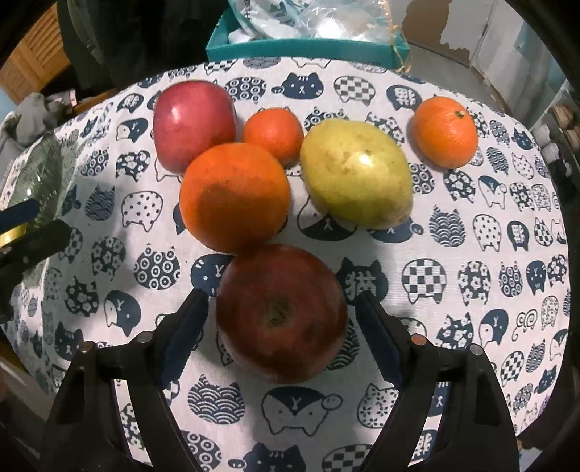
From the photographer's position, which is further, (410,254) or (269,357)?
(410,254)

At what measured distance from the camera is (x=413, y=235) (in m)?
0.148

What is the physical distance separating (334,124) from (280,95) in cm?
9.9

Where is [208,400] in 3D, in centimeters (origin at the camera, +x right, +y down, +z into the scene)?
(-4.8, 11.1, 11.5)

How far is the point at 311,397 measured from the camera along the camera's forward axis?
11.3 cm

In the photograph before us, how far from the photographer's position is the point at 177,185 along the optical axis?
16.8 centimetres

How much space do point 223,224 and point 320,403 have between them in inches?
4.88

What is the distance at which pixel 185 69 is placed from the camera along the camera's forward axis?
0.191 meters

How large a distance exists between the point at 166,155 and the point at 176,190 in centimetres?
4.5

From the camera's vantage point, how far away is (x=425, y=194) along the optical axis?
0.156m

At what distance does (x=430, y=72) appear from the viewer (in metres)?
0.294

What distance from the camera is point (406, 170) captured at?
0.352ft

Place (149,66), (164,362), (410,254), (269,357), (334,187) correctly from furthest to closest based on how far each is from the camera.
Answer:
(149,66), (410,254), (334,187), (269,357), (164,362)

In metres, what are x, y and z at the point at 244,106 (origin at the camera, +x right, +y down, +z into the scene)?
(-0.034, -0.120, 0.184)

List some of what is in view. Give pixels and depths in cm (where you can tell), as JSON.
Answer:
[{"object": "big orange", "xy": [234, 196], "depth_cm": 10.7}, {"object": "red apple", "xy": [194, 125], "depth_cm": 11.8}, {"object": "dark apple", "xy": [281, 312], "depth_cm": 8.6}, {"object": "cloth", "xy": [471, 254], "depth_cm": 13.6}, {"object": "dish", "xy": [40, 171]}]

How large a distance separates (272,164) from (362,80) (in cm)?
15.3

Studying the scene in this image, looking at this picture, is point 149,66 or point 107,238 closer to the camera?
point 107,238

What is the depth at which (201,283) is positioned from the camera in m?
0.147
